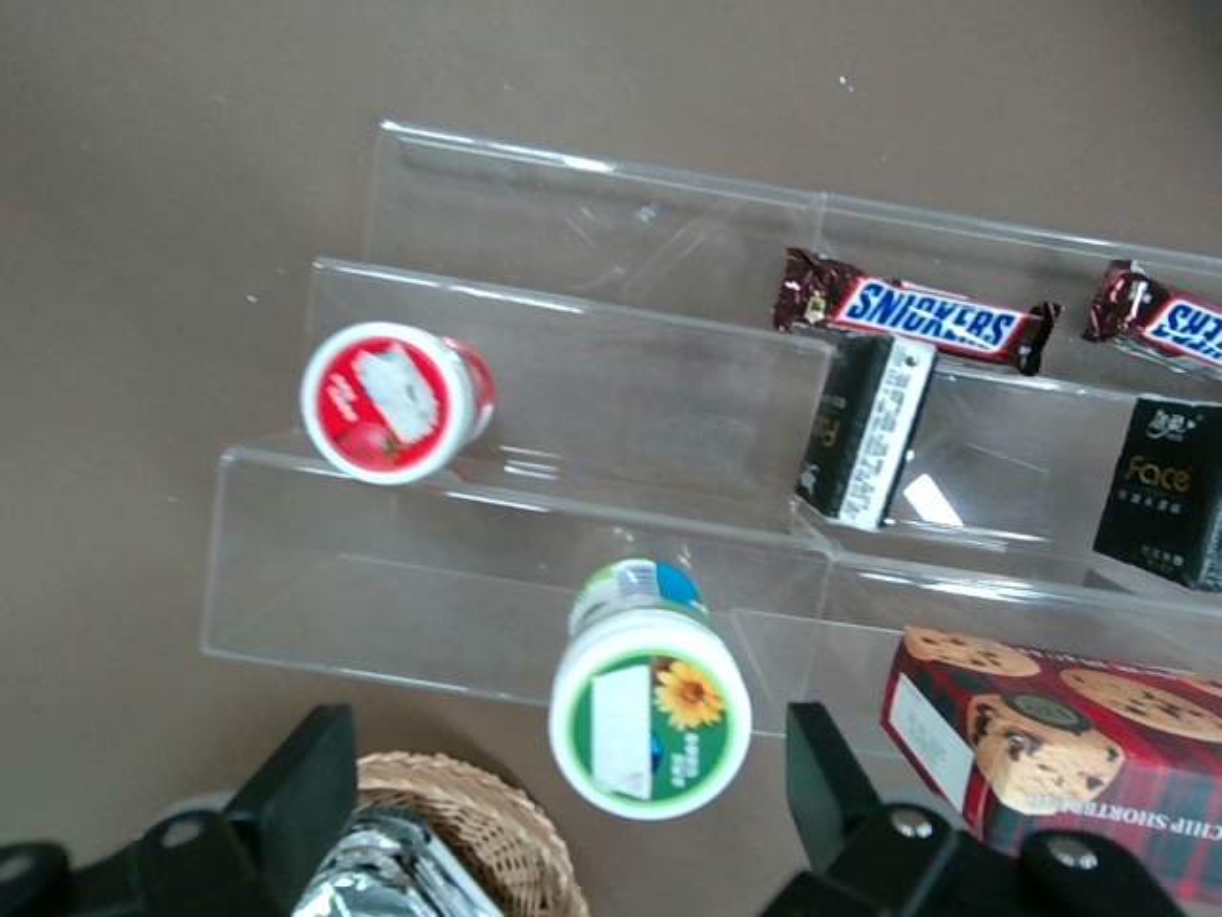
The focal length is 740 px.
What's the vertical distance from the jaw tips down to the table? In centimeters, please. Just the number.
27.2

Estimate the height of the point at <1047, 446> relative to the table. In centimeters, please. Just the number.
2.8

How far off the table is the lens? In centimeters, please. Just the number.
42.0

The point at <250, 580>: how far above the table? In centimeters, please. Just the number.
14.9

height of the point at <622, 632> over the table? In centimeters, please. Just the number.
22.8

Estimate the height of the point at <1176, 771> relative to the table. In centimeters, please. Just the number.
23.7

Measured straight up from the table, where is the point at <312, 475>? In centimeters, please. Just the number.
14.8

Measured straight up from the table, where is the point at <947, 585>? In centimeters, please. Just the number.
14.9

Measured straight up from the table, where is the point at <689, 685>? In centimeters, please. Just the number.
23.3

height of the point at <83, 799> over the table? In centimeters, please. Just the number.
0.0

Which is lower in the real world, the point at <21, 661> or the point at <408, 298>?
point at <21, 661>

